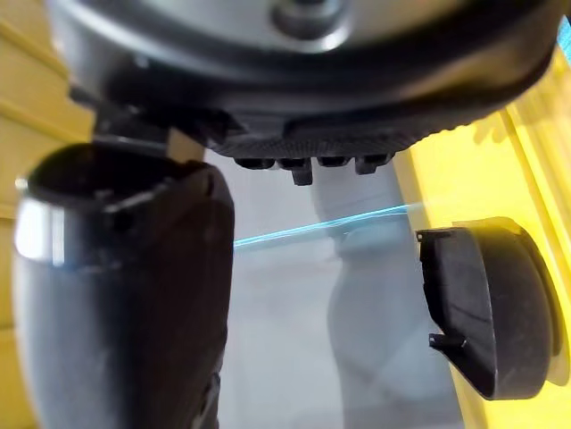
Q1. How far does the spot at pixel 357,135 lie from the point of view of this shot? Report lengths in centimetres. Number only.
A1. 6.4

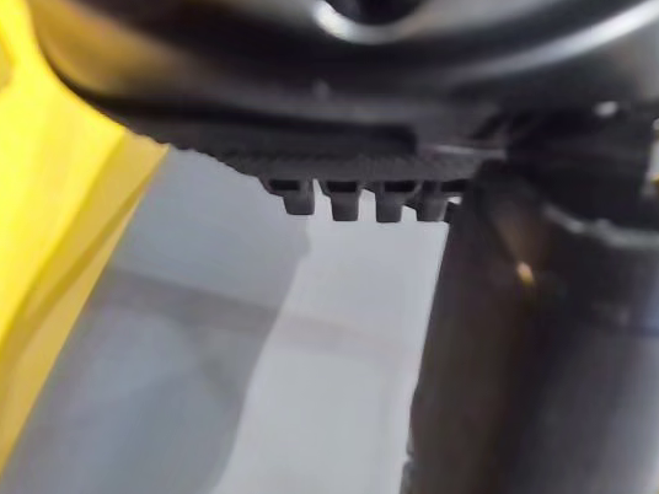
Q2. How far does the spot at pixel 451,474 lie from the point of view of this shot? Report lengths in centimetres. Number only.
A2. 6.1

